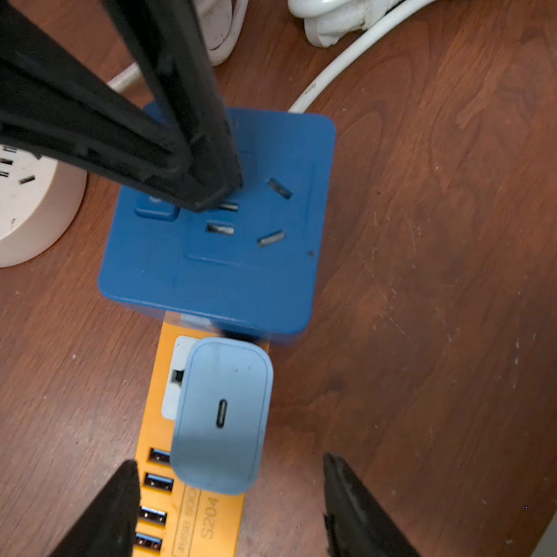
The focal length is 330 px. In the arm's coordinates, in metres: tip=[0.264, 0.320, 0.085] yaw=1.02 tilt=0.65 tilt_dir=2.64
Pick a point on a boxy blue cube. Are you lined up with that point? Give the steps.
Boxy blue cube: pixel (223, 266)
Going straight down, the gripper lands at: (240, 477)
Gap right in the image ~ -0.004 m
Gap up in the image ~ 0.055 m
Image right, in the arm's axes = (cos(yaw), sin(yaw)) = (cos(1.02), sin(1.02)) = (0.523, 0.852)
Image up, in the arm's axes = (-sin(yaw), cos(yaw)) = (-0.852, 0.523)
Move = gap right * image right + gap up * image up = -0.004 * (0.523, 0.852) + 0.055 * (-0.852, 0.523) = (-0.049, 0.025) m
Target = tip + move = (0.264, 0.320) + (-0.049, 0.025) = (0.215, 0.345) m
Length of the move = sqrt((-0.049)**2 + 0.025**2) = 0.055 m
Lined up (within 0.02 m)? 0.055 >= 0.02, so no
